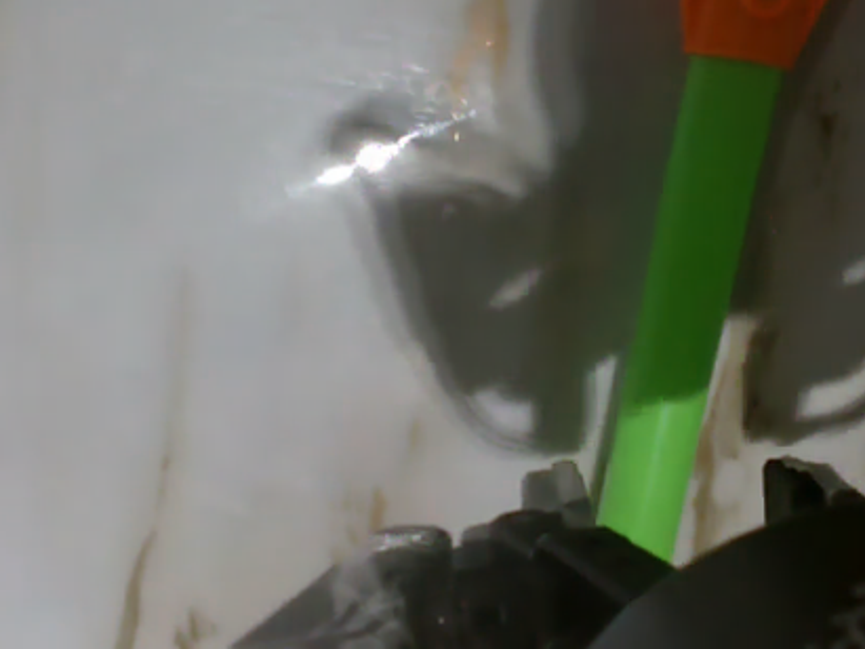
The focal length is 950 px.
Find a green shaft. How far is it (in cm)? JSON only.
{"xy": [731, 87], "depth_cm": 19.0}
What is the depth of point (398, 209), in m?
0.22
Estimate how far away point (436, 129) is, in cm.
21.6
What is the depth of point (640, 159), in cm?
22.0
